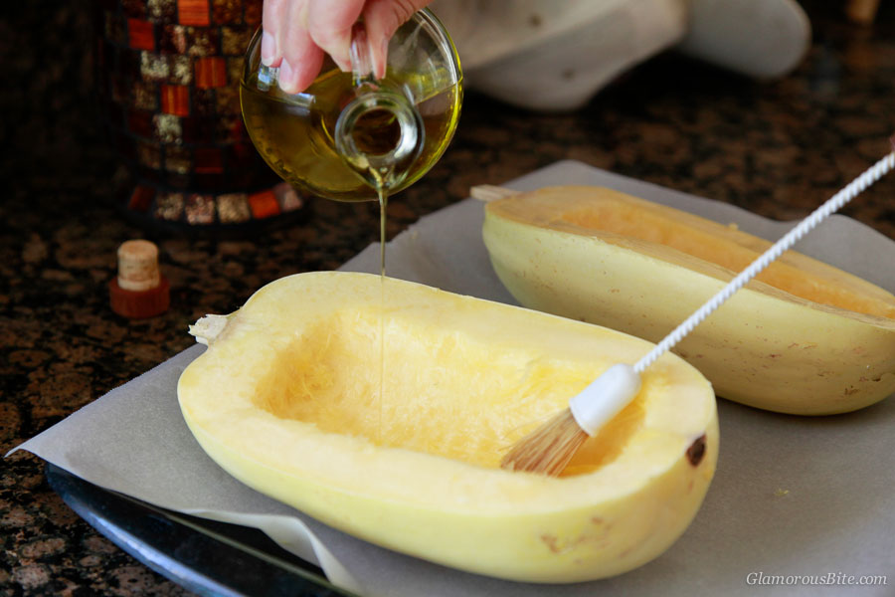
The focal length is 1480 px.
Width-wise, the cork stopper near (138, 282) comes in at 3 centimetres.
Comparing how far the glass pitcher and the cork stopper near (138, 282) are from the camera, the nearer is the glass pitcher.
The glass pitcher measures 9 centimetres across.
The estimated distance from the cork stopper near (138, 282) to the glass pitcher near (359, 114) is 19 centimetres.
